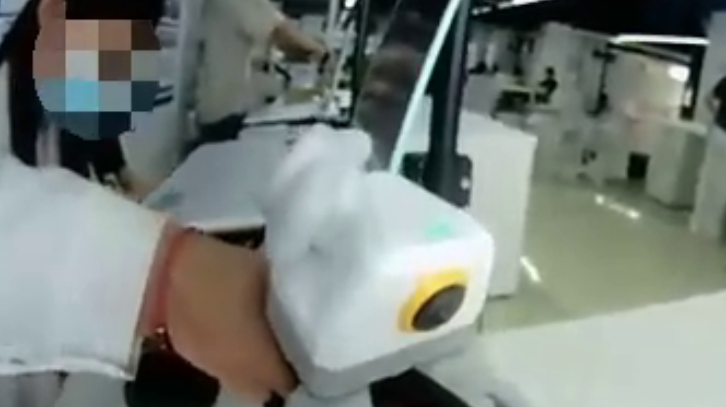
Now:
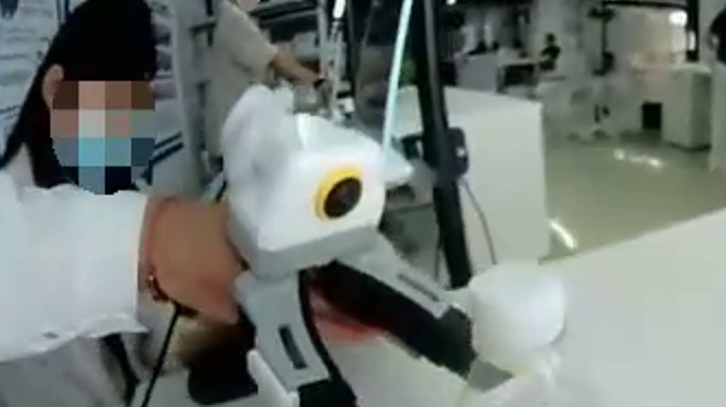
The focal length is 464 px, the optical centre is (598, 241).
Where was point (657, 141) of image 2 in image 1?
[639, 193]
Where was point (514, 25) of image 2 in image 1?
[517, 51]
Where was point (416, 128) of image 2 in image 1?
[422, 147]
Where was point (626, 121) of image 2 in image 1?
[612, 168]
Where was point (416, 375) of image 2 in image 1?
out of view
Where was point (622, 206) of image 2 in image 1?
[595, 254]
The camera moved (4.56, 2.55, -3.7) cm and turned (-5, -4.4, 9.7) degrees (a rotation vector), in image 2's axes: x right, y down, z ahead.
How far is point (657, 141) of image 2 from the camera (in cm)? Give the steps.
Match in image 1: (639, 193)
Lens distortion: small
Corrected for the turn = (639, 193) rotated by (5, 4.4, -9.7) degrees = (663, 142)
Shift in x = 663 - 657 = 6 px, too small to triangulate
Estimated depth ≈ 442.9 cm
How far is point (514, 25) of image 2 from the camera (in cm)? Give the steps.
Match in image 1: (517, 51)
Lens distortion: too large to triangulate
Estimated depth ≈ 483.7 cm
